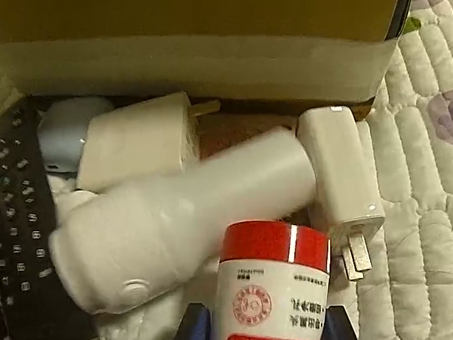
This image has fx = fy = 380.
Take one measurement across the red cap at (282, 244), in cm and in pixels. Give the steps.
Physical size ≈ 3.0 cm
Edge pixels: (224, 238), (328, 250)
Size in the image = sqrt((328 - 224)^2 + (250 - 238)^2) = 105 px
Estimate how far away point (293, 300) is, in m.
0.096
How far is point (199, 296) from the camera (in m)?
0.143
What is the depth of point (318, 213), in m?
0.142
